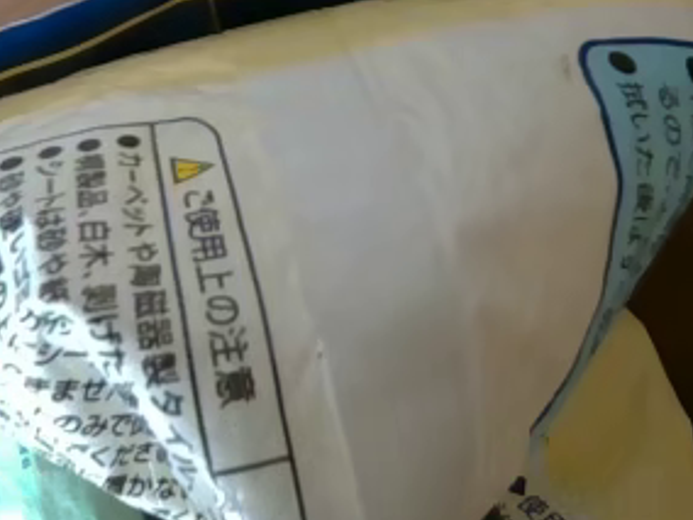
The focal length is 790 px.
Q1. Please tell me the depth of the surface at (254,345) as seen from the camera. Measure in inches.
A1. 2.8

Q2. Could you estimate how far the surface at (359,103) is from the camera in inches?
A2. 3.2

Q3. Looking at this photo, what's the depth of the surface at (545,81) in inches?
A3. 3.2

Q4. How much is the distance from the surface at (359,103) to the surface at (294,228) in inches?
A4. 0.6

